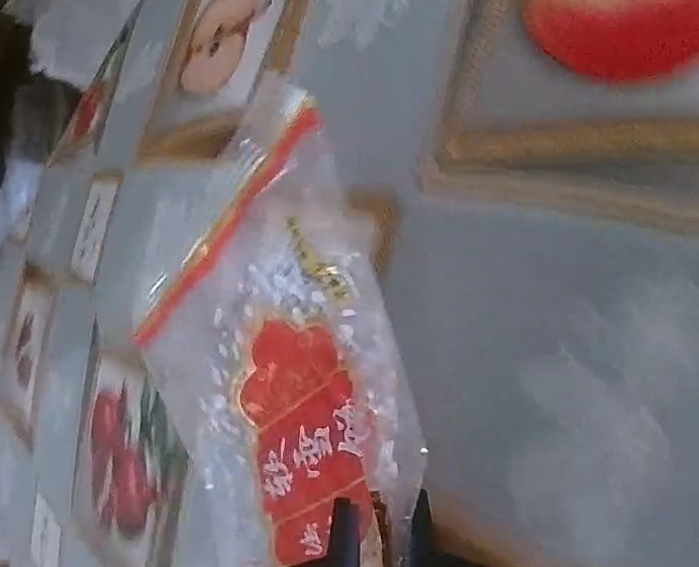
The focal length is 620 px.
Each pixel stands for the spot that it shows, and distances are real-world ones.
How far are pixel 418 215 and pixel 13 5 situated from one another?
1332 millimetres

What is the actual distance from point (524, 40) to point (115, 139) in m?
0.270

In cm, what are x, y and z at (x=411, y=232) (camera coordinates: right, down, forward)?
(1.6, -1.3, 15.8)

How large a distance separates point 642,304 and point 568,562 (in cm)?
5.4

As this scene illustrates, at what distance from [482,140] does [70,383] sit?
0.288 m

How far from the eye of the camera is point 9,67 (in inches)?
41.89

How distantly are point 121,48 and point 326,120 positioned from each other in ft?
0.850

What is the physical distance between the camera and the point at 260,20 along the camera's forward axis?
23.5cm

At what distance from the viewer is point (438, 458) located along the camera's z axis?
0.141 meters

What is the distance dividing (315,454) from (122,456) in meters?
0.161

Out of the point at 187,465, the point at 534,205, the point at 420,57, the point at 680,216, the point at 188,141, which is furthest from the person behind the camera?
the point at 188,141

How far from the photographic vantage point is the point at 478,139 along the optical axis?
0.146 meters

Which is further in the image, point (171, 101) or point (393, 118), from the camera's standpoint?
point (171, 101)

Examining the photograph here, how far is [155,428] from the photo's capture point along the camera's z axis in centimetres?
24.7

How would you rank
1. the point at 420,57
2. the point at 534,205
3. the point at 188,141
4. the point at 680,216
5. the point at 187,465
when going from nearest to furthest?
the point at 680,216
the point at 534,205
the point at 420,57
the point at 187,465
the point at 188,141

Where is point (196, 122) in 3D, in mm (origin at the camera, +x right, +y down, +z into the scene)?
(-67, -71, 260)

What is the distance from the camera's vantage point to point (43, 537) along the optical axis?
35.1cm

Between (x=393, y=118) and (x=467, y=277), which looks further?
(x=393, y=118)

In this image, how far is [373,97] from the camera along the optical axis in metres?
0.177

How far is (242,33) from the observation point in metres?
0.245

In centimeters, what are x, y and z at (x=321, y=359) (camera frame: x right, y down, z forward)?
(-0.7, 1.8, 14.8)

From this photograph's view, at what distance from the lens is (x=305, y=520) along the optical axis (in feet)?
0.485

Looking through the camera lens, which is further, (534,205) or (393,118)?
(393,118)
